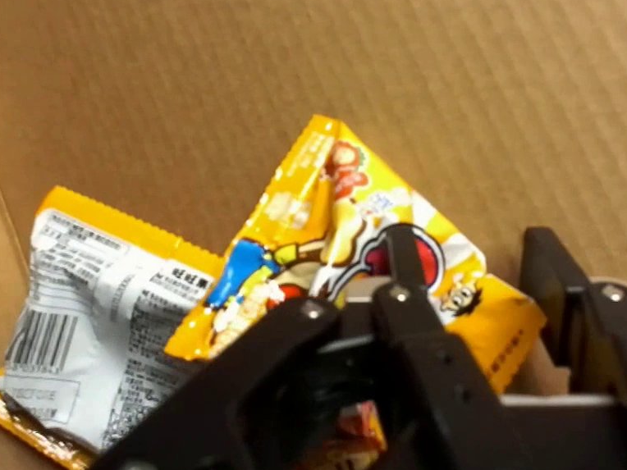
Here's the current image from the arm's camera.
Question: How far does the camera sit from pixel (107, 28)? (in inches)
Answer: Roughly 9.8in

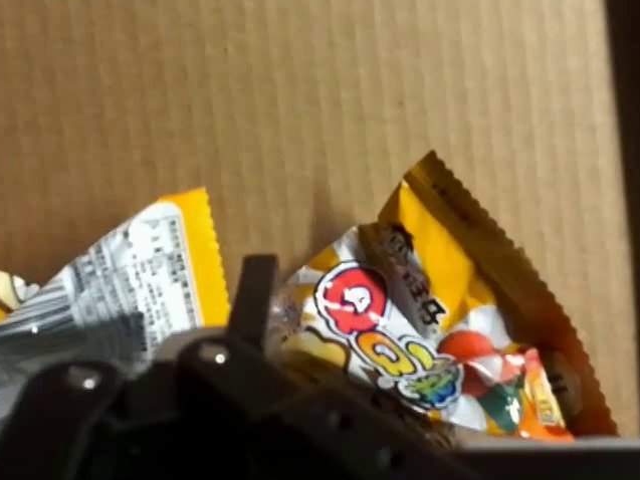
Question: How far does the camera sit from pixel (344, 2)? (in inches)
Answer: Roughly 8.7in

